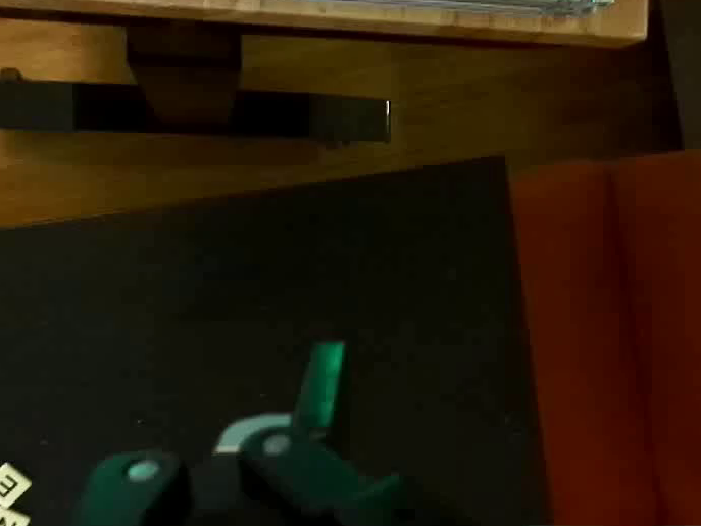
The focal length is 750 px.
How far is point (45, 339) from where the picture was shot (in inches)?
16.96

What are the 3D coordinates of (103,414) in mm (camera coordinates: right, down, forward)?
(-140, 86, 438)

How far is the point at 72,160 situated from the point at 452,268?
80.6 cm

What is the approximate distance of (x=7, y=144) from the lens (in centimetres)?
109.8

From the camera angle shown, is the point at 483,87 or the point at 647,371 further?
the point at 483,87

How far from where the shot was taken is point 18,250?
1.399 ft

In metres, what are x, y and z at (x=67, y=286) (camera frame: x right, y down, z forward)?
(-0.156, 0.013, 0.431)

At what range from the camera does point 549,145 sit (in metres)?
1.244

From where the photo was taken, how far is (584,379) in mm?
872

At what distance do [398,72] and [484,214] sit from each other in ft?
2.553

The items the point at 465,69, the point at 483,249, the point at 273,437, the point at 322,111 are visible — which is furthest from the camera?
the point at 465,69

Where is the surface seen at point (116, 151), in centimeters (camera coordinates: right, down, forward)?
(-33.5, -16.0, 111.9)

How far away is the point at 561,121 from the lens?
1.244m

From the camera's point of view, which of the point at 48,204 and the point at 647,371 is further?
the point at 48,204

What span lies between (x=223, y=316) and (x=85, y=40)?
0.810 meters

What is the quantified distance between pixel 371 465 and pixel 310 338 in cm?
9.0

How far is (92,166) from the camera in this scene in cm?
111.5

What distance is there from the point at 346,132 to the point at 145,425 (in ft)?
2.402

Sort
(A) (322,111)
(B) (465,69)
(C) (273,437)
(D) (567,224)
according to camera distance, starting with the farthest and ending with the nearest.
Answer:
(B) (465,69), (A) (322,111), (D) (567,224), (C) (273,437)

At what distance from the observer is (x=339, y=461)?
112 millimetres

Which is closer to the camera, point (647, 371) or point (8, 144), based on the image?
point (647, 371)

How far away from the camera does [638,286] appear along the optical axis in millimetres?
883

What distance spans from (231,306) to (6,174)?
2.577ft
